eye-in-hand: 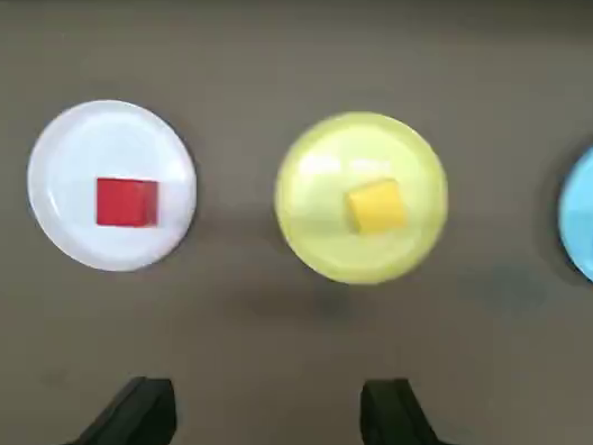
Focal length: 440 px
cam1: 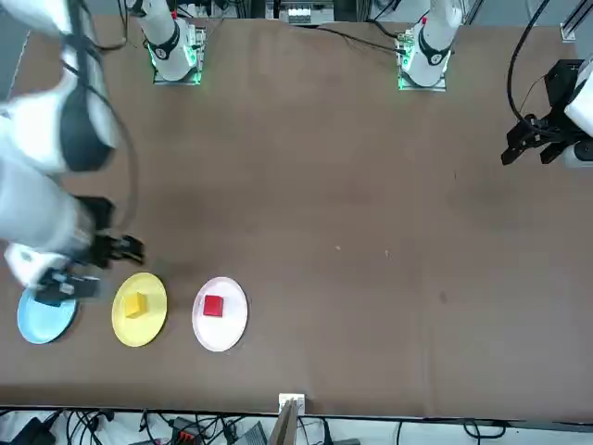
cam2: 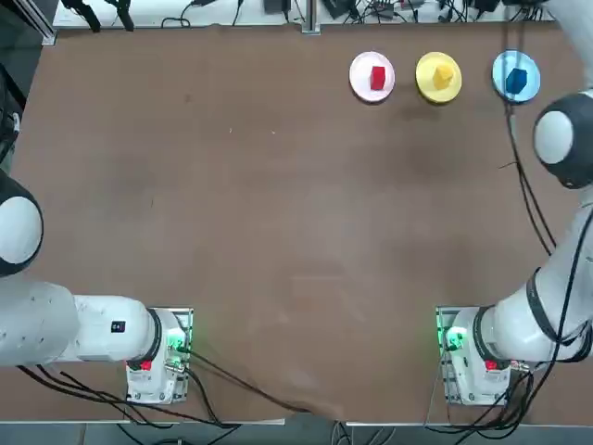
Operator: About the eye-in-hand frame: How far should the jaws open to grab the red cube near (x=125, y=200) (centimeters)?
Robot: A grasp on the red cube near (x=125, y=200) requires a jaw opening of about 5.9 cm.
